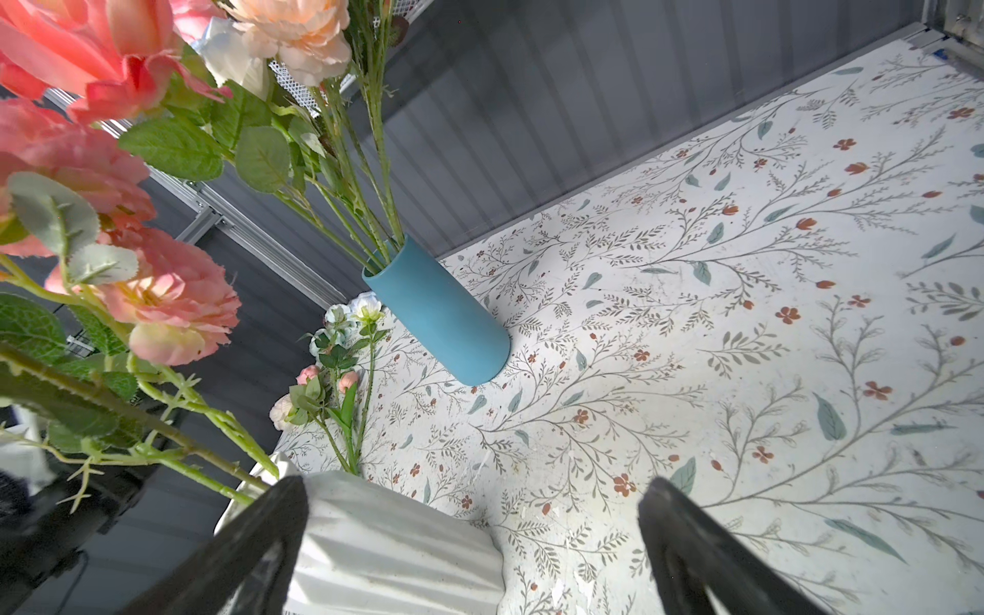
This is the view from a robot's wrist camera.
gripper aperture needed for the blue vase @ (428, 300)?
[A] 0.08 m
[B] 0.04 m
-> [A] 0.08 m
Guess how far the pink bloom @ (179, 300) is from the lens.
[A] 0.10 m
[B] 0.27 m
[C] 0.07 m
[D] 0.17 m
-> [D] 0.17 m
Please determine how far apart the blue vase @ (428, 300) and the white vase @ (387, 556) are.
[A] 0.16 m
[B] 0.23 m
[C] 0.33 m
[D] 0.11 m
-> [B] 0.23 m
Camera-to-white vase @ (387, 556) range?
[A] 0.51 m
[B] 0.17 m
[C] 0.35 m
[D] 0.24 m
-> [D] 0.24 m
